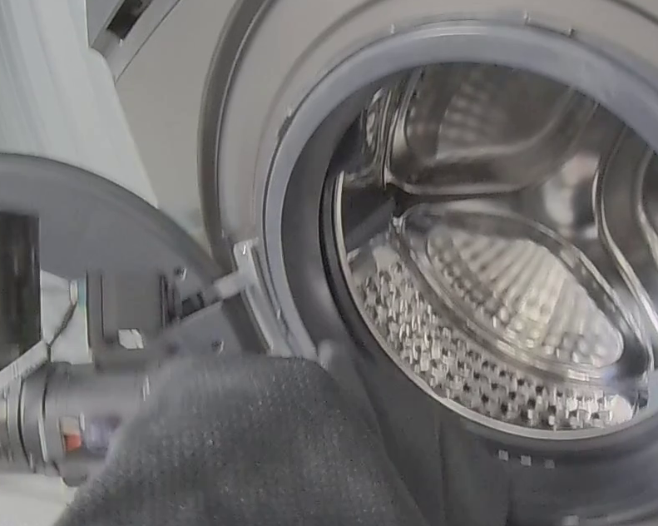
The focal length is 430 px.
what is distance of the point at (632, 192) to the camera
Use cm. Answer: I'd estimate 37.9 cm.
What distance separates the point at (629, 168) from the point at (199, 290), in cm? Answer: Roughly 42.1 cm.
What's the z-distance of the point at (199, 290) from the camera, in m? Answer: Maybe 0.341 m.
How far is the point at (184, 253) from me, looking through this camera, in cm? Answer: I'd estimate 33.9 cm.
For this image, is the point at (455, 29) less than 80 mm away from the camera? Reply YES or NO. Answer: NO.
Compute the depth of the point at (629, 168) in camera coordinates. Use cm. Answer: 37.4 cm.
